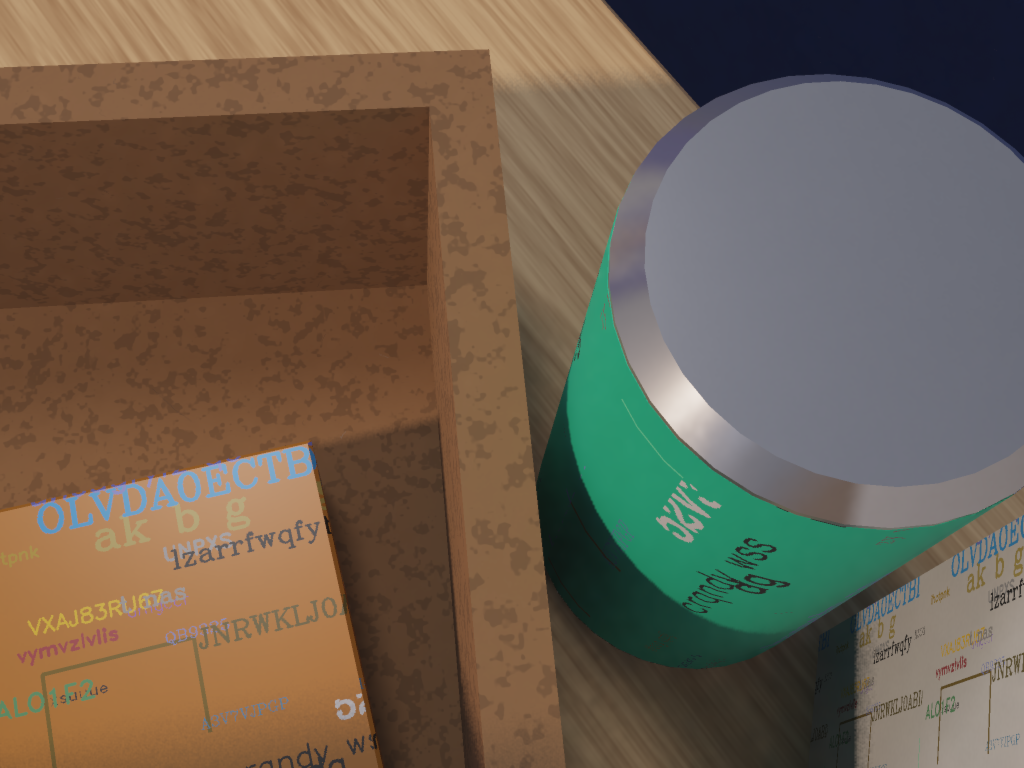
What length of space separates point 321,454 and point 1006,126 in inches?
20.95

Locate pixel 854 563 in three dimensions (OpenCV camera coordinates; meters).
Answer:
(0.047, 0.025, 0.170)

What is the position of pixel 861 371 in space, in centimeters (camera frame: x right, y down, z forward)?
(4.4, -0.2, 15.5)

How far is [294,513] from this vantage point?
234 mm

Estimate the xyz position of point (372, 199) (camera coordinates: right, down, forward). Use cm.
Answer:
(-2.8, -3.7, 24.8)

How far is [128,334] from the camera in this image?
27.7 cm

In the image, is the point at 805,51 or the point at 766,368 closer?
the point at 766,368

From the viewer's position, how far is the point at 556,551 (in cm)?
24.5

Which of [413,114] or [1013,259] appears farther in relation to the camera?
[413,114]

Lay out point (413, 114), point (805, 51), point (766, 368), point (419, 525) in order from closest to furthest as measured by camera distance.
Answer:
1. point (766, 368)
2. point (413, 114)
3. point (419, 525)
4. point (805, 51)

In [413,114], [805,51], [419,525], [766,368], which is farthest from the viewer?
[805,51]

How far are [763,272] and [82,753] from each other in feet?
0.472

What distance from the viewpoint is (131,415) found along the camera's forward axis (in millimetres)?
270

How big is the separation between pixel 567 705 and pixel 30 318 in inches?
5.72

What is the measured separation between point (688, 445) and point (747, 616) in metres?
0.062

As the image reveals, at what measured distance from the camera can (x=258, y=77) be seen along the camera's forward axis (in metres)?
0.219

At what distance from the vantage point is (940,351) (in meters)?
0.157

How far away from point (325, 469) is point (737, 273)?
0.134 meters

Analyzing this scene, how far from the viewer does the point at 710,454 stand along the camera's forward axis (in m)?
0.153

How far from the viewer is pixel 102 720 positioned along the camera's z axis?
0.714ft

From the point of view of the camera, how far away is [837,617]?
0.879ft

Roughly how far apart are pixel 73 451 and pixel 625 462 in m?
0.142

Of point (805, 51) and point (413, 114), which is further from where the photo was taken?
point (805, 51)
